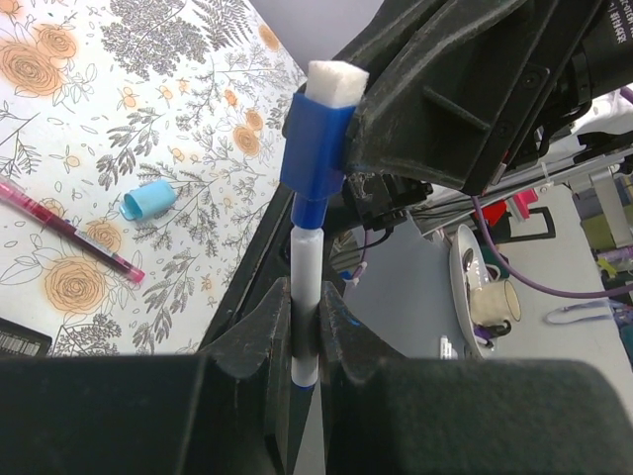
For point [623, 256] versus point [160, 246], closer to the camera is point [160, 246].
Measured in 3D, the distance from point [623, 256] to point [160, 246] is three hundred centimetres.
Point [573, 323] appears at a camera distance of two hundred twenty centimetres.
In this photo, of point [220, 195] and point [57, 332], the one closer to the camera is point [57, 332].
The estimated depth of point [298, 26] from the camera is sixty-two centimetres.
